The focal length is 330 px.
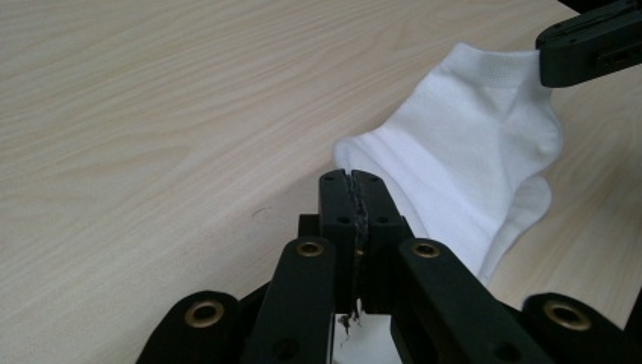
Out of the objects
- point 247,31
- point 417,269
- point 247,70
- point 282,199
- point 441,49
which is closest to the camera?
point 417,269

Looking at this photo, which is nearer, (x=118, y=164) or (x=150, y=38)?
(x=118, y=164)

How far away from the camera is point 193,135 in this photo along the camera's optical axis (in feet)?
0.662

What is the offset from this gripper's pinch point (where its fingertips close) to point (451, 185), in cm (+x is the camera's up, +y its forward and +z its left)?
(0.4, 5.2, -5.6)

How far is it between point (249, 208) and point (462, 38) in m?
0.290

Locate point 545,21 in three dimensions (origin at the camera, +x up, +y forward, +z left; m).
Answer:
(0.196, 0.400, -0.279)

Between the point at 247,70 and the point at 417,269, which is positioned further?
the point at 247,70

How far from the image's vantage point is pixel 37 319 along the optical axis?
135 mm

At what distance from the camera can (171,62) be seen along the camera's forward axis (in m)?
0.234

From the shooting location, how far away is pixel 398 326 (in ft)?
0.237

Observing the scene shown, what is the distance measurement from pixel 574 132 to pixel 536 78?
0.154m

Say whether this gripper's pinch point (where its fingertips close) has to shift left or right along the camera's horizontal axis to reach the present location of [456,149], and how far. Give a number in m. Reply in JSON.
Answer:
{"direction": "right", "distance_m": 0.063}

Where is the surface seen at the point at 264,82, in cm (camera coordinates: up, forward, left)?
(7.2, 24.1, 4.1)

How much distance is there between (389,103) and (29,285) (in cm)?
23.6

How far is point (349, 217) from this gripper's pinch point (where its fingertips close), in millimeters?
32

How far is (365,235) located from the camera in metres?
0.080

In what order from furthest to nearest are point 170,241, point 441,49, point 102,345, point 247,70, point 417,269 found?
1. point 441,49
2. point 247,70
3. point 170,241
4. point 102,345
5. point 417,269

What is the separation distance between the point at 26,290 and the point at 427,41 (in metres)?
0.343

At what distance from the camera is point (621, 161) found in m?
0.270

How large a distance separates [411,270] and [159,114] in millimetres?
195

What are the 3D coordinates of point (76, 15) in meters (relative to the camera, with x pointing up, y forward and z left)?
(0.124, 0.244, 0.182)

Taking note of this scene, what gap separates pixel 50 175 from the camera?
0.559 feet

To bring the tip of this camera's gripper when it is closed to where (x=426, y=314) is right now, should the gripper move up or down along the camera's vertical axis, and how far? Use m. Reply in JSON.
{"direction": "down", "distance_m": 0.017}

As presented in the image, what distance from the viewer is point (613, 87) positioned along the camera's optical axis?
33.9 cm

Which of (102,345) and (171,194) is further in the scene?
(171,194)

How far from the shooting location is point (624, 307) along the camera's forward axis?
0.630 ft

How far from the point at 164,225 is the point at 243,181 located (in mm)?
48
